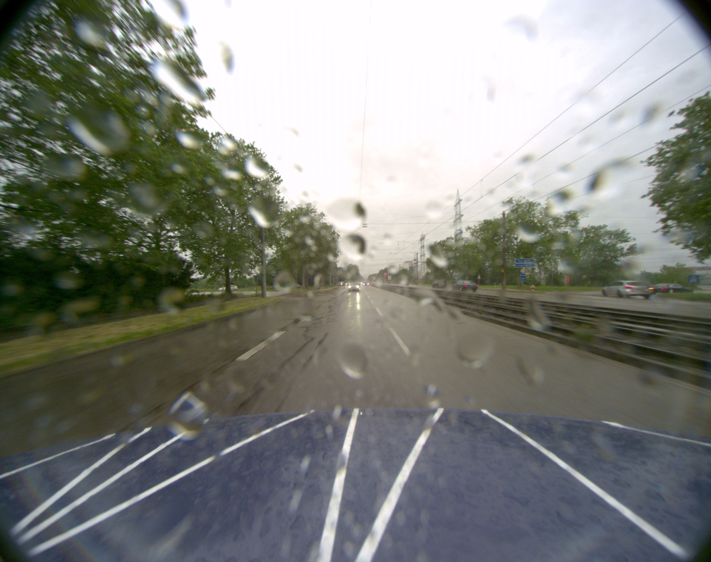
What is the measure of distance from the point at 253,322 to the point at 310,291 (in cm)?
3323

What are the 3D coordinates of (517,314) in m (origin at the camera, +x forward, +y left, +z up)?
(11.00, -7.08, -1.35)

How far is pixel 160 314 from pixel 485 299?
2213 centimetres

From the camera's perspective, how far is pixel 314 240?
1788 inches

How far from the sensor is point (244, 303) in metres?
20.3

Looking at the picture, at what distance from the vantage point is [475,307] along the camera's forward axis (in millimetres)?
14770

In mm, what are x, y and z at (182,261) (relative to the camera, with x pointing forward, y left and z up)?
(26648, 18606, 2431)

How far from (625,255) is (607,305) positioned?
59.7 metres

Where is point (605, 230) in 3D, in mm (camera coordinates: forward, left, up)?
(55587, -55415, 11778)

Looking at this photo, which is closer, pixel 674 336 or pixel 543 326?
pixel 674 336

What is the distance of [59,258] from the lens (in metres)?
12.0

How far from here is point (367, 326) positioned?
30.2 feet

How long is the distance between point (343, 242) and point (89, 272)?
53.6 metres

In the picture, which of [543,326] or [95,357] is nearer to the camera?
[95,357]

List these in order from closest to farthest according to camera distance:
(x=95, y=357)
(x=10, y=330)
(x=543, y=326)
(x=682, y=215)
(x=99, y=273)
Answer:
(x=95, y=357) → (x=543, y=326) → (x=10, y=330) → (x=99, y=273) → (x=682, y=215)

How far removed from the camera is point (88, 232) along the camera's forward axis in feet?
35.0

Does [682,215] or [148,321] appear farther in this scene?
[682,215]

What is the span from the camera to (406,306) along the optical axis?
15.5 meters

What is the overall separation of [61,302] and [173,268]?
31.9 feet

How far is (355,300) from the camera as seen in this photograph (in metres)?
21.6

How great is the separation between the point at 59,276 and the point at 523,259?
137 feet

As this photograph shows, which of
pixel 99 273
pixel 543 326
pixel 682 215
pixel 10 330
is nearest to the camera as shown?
pixel 543 326

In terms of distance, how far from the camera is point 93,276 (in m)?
14.3
